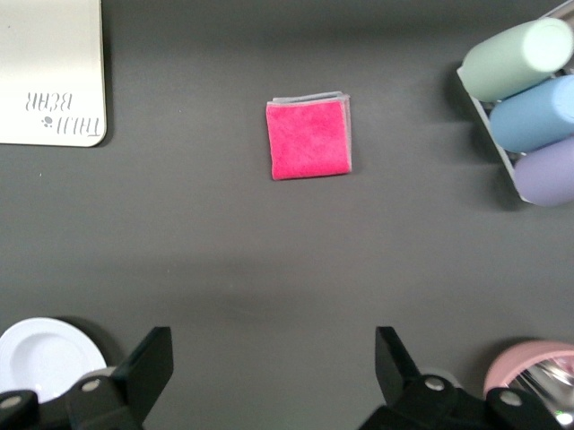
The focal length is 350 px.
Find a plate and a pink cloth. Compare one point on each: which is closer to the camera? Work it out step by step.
Plate: pixel (40, 354), depth: about 63.9 cm
Pink cloth: pixel (309, 138), depth: about 52.0 cm
Depths: 52.0 < 63.9
Closer to the camera: pink cloth
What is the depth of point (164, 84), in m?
0.546
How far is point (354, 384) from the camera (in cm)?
59.4
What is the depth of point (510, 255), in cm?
53.3
